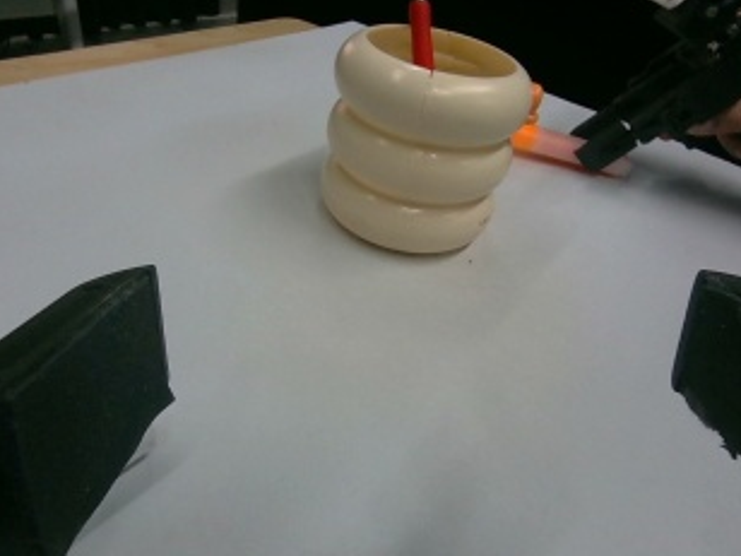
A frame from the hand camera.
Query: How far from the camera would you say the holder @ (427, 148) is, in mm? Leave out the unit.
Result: 251
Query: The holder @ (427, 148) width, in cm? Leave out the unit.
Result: 9.5
